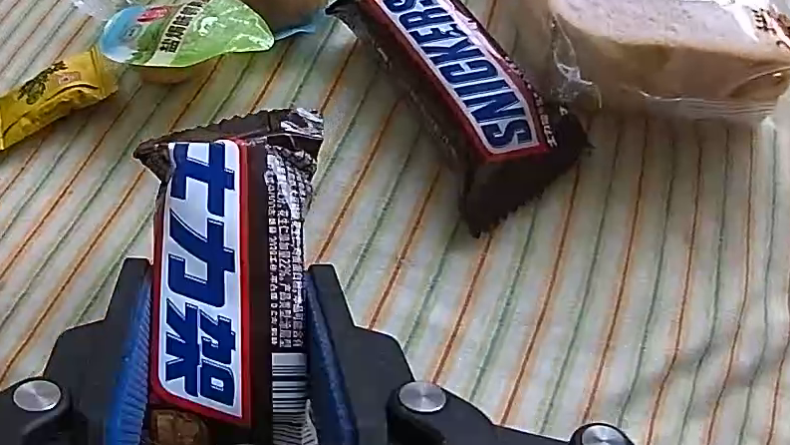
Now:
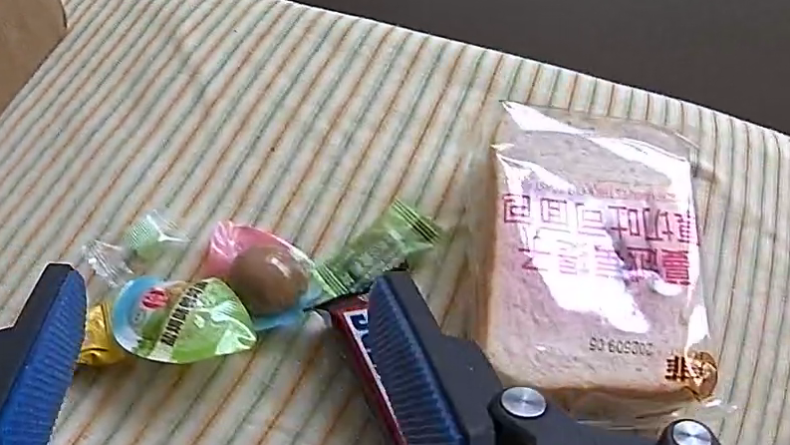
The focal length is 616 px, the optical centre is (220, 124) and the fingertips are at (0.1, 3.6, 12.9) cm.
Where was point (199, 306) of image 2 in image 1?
[204, 13]
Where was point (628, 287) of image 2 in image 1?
out of view
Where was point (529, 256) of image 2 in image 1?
out of view
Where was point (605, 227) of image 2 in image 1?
out of view
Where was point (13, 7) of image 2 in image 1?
out of view
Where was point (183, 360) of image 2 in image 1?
[190, 64]
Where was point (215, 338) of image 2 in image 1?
[225, 39]
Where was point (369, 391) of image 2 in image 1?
[418, 98]
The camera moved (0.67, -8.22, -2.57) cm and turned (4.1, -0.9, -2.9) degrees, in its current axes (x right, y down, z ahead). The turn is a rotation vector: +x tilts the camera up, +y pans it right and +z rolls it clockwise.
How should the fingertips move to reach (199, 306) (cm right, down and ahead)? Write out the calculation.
In image 1: (204, 13)
Lens distortion: small
Without the rotation = (204, 13) rotated by (-4.1, 0.9, 2.9) degrees = (218, 58)
Disparity in y = 58 - 306 = -248 px
Pixels from centre = 58 - 124 = -66 px
Depth = (focal length × move down - pixels from centre × move ahead) / disparity = (616 × (-8.22) - (-66) × (-2.57)) / (-248) = (-5063.52 - 169.62) / (-248) = -5233.14 / (-248) = 21.1 cm
Right of the camera ≈ -0.7 cm
Down from the camera ≈ 6.4 cm
From the fingertips = (right, down, depth) - fingertips = (-0.7, 6.4, 21.1) - (0.1, 3.6, 12.9) = (-0.8, 2.8, 8.2) cm
Between the fingers? no
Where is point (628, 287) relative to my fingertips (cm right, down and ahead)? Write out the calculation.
In image 1: out of view, so can't triangulate
Depth by eye ≈ 15.3 cm
Right of the camera ≈ 12.4 cm
Down from the camera ≈ 5.0 cm
From the fingertips = (right, down, depth) - fingertips = (12.4, 5.0, 15.3) - (0.1, 3.6, 12.9) = (12.3, 1.4, 2.4) cm
Between the fingers? no
